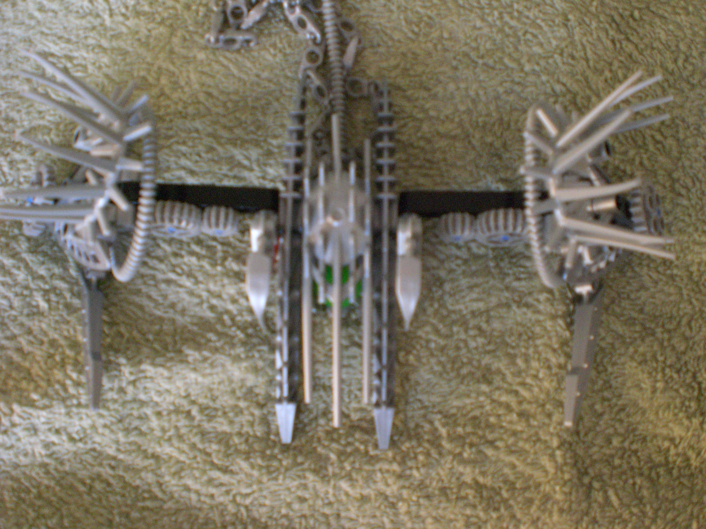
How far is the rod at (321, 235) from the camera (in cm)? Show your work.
Opposite edges: (320, 162), (320, 303)
True span ≈ 5.5 cm
Span in pixels = 303 - 162 = 141 px
Focal length ≈ 770 px
Depth = focal length · true span / span in pixels = 770 · 5.5 / 141 = 30.0 cm
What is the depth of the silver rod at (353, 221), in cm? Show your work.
Opposite edges: (352, 161), (352, 303)
True span ≈ 5.5 cm
Span in pixels = 303 - 161 = 142 px
Depth = focal length · true span / span in pixels = 770 · 5.5 / 142 = 29.8 cm
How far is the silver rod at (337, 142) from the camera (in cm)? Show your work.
Opposite edges: (335, 113), (337, 180)
True span ≈ 2.5 cm
Span in pixels = √((337 - 335)² + (180 - 113)²) = 67 px
Depth = focal length · true span / span in pixels = 770 · 2.5 / 67 = 28.7 cm
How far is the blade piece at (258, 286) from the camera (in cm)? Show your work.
Opposite edges: (266, 255), (261, 326)
True span ≈ 2.9 cm
Span in pixels = √((266 - 261)² + (326 - 255)²) = 71 px
Depth = focal length · true span / span in pixels = 770 · 2.9 / 71 = 31.5 cm
